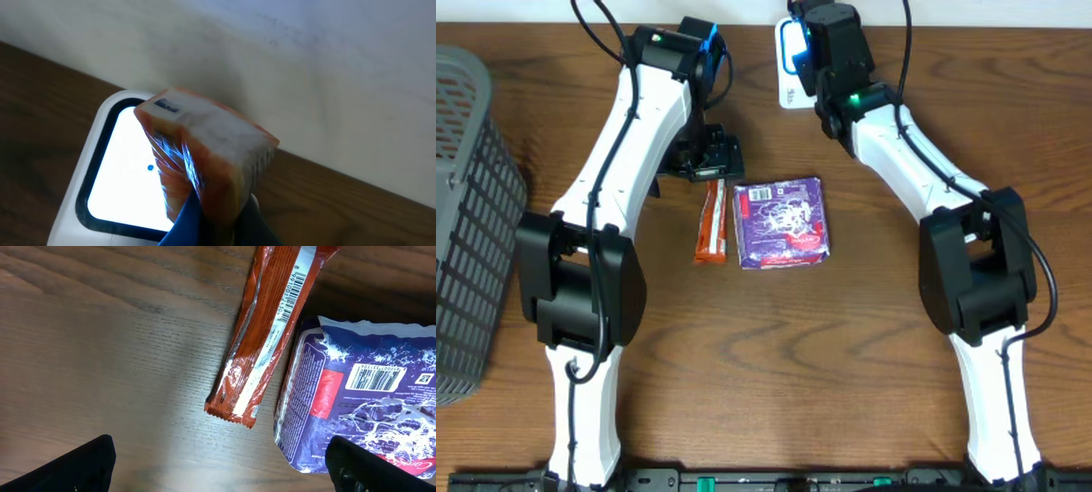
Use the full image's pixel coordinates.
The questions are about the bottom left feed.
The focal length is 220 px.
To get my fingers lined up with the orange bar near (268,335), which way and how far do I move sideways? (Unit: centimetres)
Right by 3.5 centimetres
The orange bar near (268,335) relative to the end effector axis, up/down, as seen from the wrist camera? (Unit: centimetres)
Up by 2.6 centimetres
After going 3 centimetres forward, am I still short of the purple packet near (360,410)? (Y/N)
Y
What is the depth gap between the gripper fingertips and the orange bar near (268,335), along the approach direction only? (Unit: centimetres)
7.9 centimetres
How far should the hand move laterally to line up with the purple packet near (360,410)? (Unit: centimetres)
Right by 9.7 centimetres
